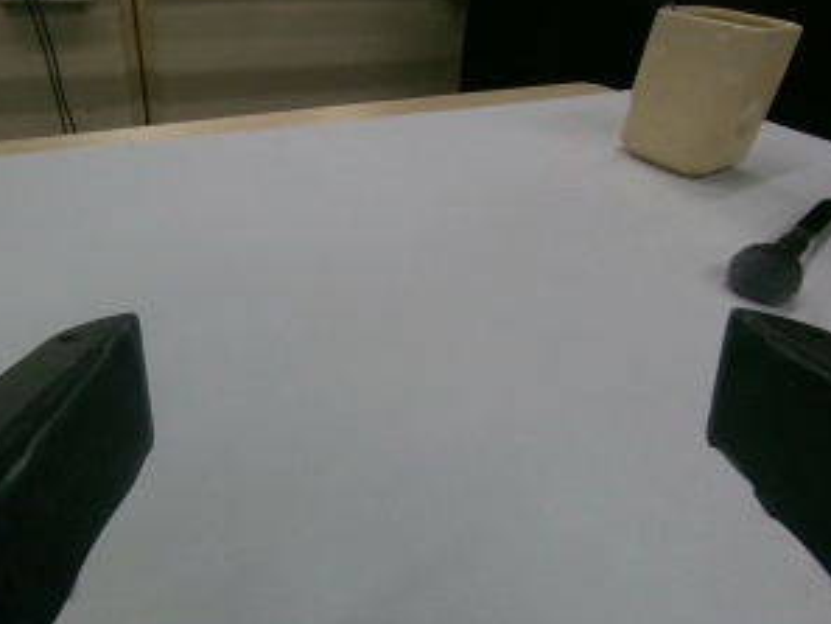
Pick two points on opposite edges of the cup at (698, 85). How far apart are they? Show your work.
True size ≈ 9.9 cm
Edges: (641, 66), (769, 109)
Size in pixels = √((769 - 641)² + (109 - 66)²) = 135 px
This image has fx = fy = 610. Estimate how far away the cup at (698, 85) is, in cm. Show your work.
Depth = focal length × true size / size in pixels = 610 × 9.9 / 135 = 44.7 cm
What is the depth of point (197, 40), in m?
1.484
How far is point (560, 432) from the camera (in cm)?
22.9
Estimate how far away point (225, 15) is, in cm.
149.2
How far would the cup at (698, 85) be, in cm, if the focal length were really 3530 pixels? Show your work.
Depth = focal length × true size / size in pixels = 3530 × 9.9 / 135 = 258.9 cm
